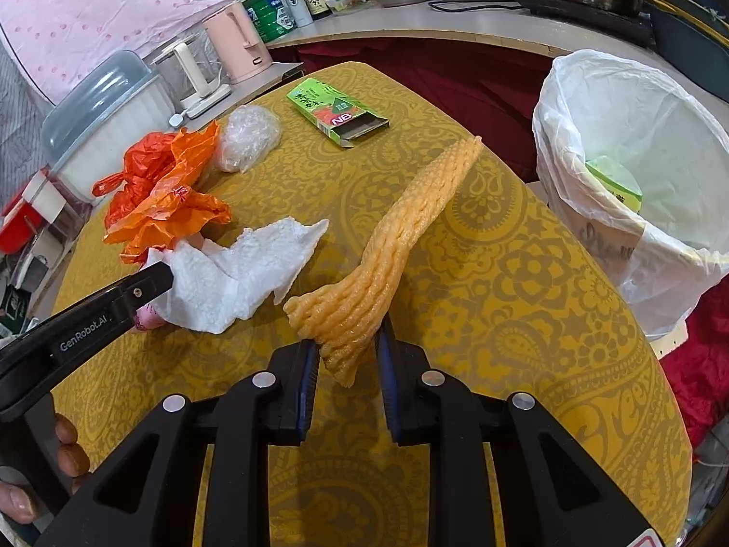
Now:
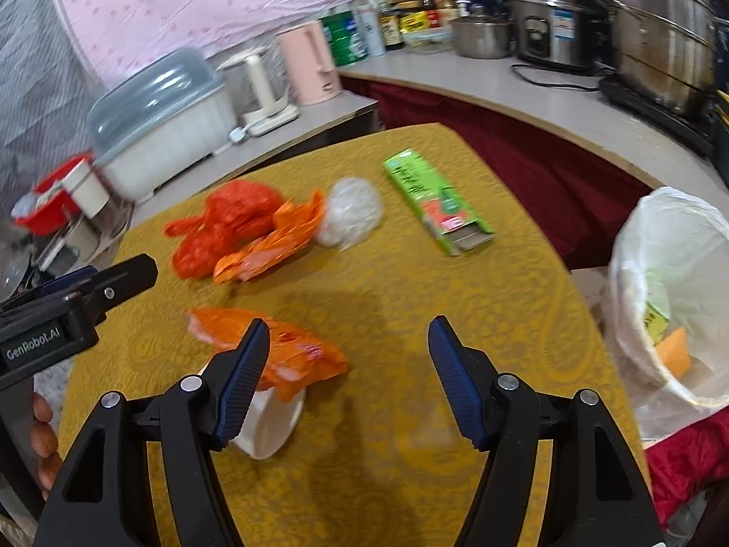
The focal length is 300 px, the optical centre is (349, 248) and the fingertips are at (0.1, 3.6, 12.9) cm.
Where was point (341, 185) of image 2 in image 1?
[234, 114]
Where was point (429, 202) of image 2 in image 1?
[320, 110]
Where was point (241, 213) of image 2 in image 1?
[153, 160]
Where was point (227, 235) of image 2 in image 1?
[146, 185]
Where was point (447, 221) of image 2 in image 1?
[335, 118]
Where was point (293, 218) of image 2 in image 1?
[187, 145]
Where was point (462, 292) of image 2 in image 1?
[353, 175]
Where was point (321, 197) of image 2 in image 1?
[216, 126]
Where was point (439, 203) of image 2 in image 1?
[331, 108]
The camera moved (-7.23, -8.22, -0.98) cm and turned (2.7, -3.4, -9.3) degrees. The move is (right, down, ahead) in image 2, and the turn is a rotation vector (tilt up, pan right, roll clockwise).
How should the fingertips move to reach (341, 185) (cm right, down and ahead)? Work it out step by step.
Same point in image 1: (234, 114)
Lens distortion: too large to triangulate
Depth: about 30.2 cm
Right of the camera = (x - centre x) * depth / focal length = (341 - 349) * 30.2 / 300 = -0.8 cm
Down from the camera = (y - centre y) * depth / focal length = (185 - 248) * 30.2 / 300 = -6.3 cm
From the fingertips = (right, down, depth) - fingertips = (-0.8, -6.3, 30.2) - (0.1, 3.6, 12.9) = (-0.9, -9.9, 17.3) cm
Is that point where the fingertips would close? no
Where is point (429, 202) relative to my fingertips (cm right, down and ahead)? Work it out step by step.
Same point in image 1: (320, 110)
Lens distortion: too large to triangulate
Depth: about 30.1 cm
Right of the camera: about 8.3 cm
Down from the camera: about -4.8 cm
From the fingertips = (right, down, depth) - fingertips = (8.3, -4.8, 30.1) - (0.1, 3.6, 12.9) = (8.2, -8.4, 17.2) cm
Is that point where the fingertips would close? no
